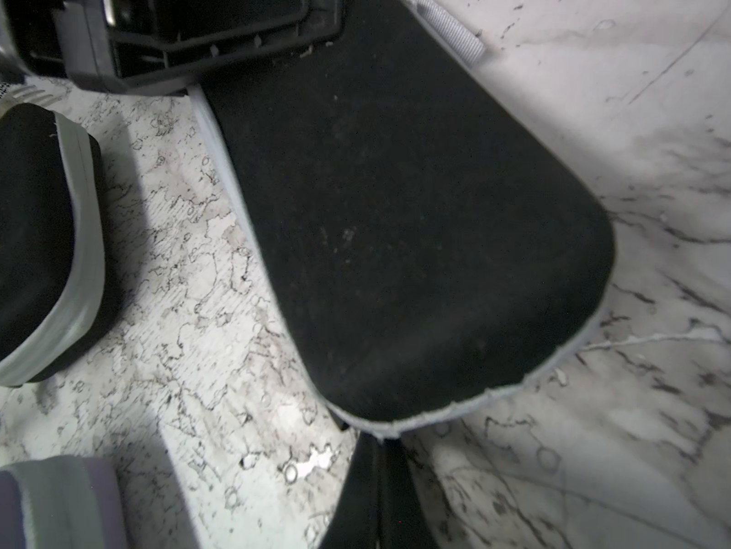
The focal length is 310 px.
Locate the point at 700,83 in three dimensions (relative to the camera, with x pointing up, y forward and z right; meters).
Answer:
(0.056, 0.090, 0.106)

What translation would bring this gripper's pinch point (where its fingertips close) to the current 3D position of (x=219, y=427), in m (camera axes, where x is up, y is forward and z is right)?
(-0.010, 0.034, -0.064)

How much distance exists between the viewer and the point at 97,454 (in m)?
0.156

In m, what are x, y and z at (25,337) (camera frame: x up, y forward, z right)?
(-0.027, 0.153, -0.159)

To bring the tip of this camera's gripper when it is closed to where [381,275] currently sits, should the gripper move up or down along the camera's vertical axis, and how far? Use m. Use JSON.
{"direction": "up", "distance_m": 0.048}

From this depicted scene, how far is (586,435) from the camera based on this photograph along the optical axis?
8.0 centimetres

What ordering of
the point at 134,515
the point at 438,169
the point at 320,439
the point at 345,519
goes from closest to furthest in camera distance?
the point at 345,519, the point at 438,169, the point at 320,439, the point at 134,515

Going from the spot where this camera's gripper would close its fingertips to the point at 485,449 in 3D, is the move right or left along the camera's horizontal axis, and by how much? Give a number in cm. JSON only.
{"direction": "right", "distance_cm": 3.0}

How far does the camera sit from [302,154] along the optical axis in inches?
4.13

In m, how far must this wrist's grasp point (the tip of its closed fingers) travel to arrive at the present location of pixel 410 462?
0.011

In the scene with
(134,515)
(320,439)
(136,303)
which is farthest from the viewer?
(136,303)

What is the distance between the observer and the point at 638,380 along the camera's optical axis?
79mm

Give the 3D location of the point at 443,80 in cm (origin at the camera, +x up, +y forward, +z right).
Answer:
(5.9, 9.8, 2.6)

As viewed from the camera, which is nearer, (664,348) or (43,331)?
(664,348)

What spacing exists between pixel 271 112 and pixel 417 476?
12.7 cm

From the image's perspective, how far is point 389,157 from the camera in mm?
93

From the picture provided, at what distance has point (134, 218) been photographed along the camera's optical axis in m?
0.204

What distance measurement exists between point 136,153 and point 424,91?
0.227 m

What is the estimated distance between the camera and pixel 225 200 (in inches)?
6.72

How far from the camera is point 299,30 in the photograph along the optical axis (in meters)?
0.116

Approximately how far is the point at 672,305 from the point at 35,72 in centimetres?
19.7

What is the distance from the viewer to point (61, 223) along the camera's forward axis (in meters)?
0.169

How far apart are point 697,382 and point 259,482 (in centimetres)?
13.7

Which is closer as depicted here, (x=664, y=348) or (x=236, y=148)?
(x=664, y=348)

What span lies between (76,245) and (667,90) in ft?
0.857

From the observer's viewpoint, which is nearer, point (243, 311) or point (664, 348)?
point (664, 348)

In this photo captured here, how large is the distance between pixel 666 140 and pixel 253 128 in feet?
0.454
